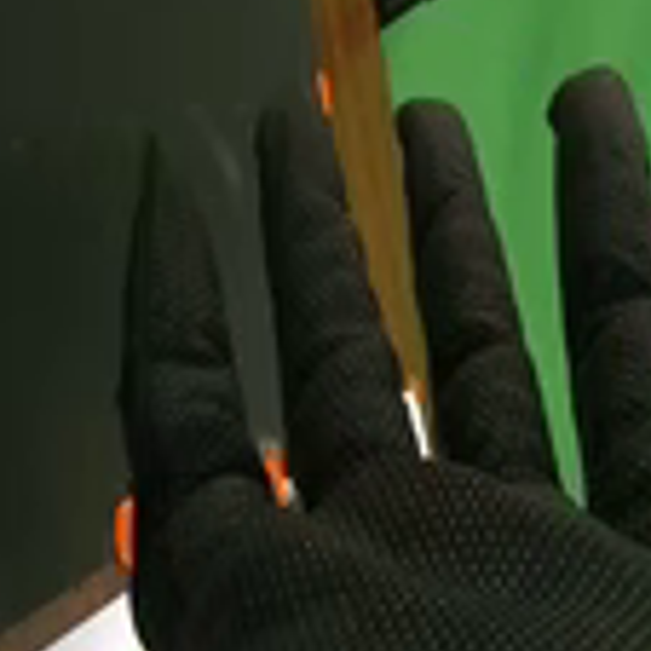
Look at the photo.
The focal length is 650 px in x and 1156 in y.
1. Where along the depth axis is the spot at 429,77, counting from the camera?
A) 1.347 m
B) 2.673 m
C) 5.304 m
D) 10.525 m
A)
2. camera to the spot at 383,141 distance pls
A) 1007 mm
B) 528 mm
B)
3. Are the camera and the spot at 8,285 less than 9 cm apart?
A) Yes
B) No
B)
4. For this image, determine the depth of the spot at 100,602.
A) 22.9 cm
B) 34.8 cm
A)
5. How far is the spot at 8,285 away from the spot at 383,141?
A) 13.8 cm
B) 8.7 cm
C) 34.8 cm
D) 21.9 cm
C)
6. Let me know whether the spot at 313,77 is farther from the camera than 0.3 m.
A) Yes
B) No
A)
